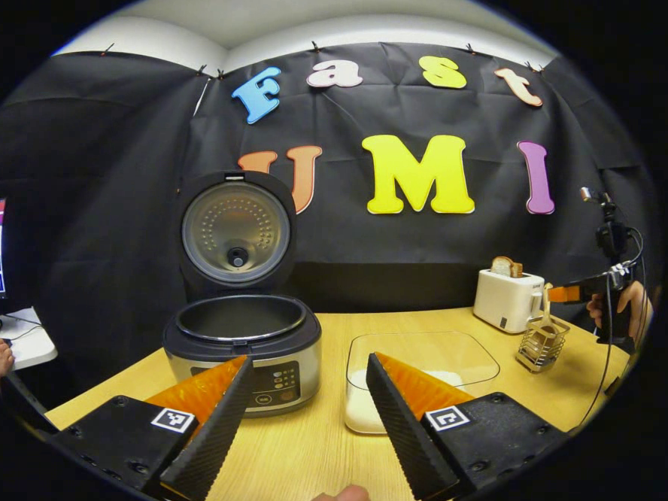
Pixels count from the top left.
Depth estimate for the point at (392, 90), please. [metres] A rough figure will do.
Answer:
0.64 m
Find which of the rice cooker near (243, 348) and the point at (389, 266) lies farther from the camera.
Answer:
The point at (389, 266)
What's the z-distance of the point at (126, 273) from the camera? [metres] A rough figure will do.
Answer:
0.60 m
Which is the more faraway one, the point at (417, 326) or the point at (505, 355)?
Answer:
The point at (417, 326)
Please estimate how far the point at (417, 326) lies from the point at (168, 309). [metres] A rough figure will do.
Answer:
0.87 m
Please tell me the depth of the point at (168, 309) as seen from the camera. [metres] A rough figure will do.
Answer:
0.73 m
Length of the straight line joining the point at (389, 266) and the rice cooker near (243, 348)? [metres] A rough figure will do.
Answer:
0.54 m
